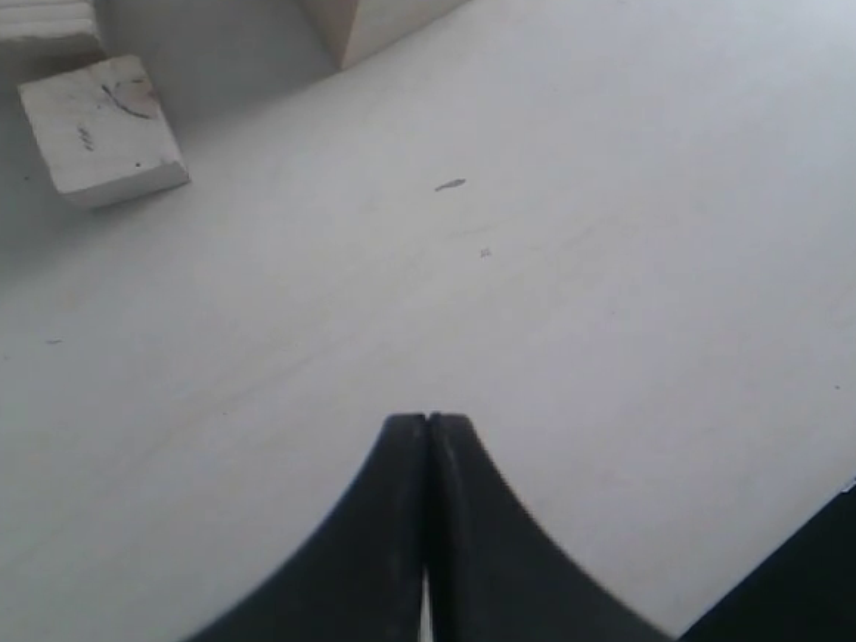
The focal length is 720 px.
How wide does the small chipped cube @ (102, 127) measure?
40 millimeters
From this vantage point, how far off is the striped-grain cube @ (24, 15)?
232 millimeters
